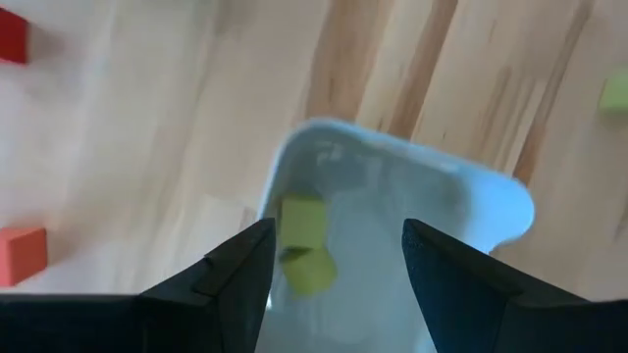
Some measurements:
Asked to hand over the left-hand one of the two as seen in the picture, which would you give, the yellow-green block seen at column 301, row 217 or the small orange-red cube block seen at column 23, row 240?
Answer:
the small orange-red cube block
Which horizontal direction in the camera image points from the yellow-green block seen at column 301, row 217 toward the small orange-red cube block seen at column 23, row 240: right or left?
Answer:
left
